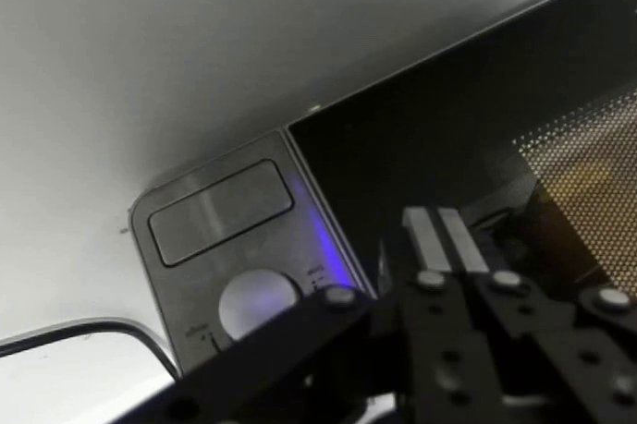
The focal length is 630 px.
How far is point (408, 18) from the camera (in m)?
0.28
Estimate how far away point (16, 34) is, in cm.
19.7
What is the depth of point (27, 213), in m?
0.27
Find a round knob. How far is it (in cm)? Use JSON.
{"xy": [257, 301], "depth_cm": 23.9}
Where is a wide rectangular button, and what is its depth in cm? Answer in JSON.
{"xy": [220, 211], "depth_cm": 26.7}
